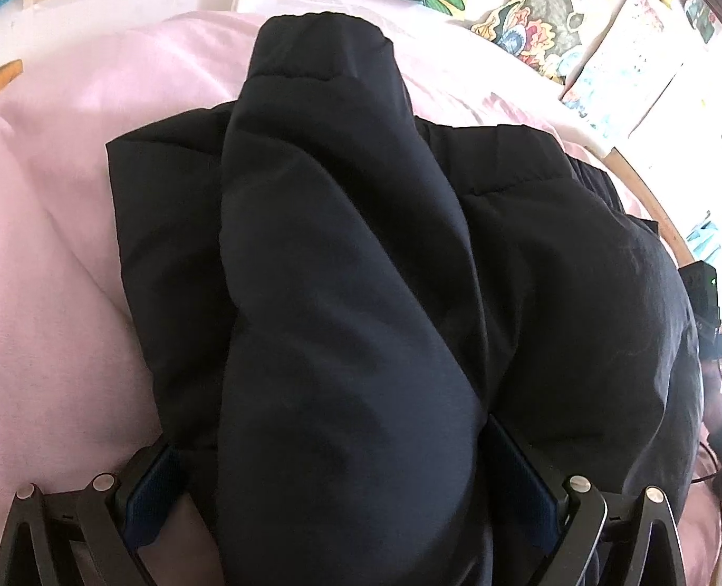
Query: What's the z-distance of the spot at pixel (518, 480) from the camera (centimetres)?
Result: 7.6 cm
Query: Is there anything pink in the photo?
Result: Yes, a pink cloth
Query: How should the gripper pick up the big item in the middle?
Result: Pinch a thick fold firmly and lift slowly so it doesn't slip or snag.
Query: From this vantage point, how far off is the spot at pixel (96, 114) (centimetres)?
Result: 11.9 cm
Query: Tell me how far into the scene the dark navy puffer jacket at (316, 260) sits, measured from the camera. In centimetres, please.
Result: 7.9 cm
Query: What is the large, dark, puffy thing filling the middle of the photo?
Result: Bunched-up dark fabric, likely a jacket
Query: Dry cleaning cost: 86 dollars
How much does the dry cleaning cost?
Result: 86 dollars
